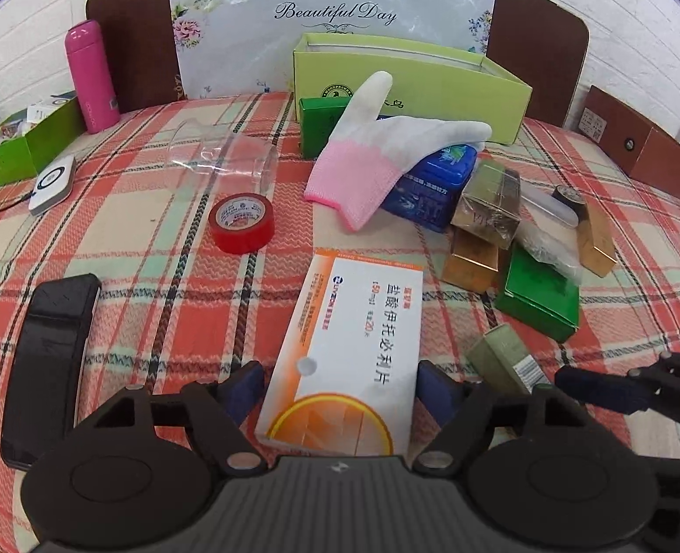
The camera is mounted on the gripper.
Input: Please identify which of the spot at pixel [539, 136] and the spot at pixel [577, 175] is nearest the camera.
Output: The spot at pixel [577, 175].
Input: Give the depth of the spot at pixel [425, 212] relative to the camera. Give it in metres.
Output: 0.232m.
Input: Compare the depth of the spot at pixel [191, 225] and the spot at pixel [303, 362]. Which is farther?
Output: The spot at pixel [191, 225].
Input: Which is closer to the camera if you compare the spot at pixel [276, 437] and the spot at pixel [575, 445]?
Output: The spot at pixel [575, 445].
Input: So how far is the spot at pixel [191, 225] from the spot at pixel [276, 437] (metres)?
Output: 0.177m.
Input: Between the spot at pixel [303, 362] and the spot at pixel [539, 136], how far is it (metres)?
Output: 0.488m.
